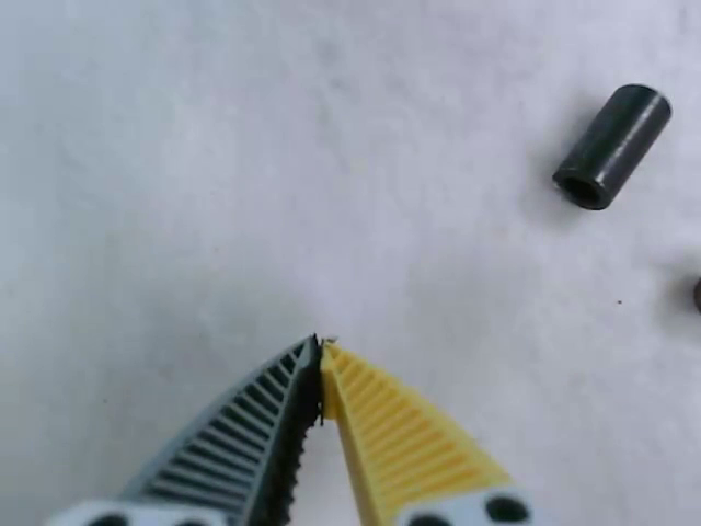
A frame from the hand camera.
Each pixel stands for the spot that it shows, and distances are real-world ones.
Prompt: For the log: distance between the spot at pixel (423, 118) and the spot at pixel (122, 445)? No need to be exact.
Response: 130 mm.

Prompt: Say the depth of the spot at pixel (480, 35). No need to be exact.
Response: 160 mm.

Prompt: Out of the spot at pixel (303, 67) and the spot at pixel (122, 445), which one is the farther away?
Response: The spot at pixel (303, 67).

Prompt: How far are the spot at pixel (698, 27) and the spot at pixel (530, 293) from each other? No need to be exact.
Response: 106 mm.

Prompt: How much distance separates the camera from the spot at pixel (423, 118)? No need to be exact.
Response: 155 mm.

Prompt: What's the straight distance from the spot at pixel (52, 67) over to the spot at pixel (303, 67)? No need to be exact.
Response: 81 mm.

Prompt: what is distance of the spot at pixel (530, 293) to the camera
No need to be exact.
Response: 145 mm.

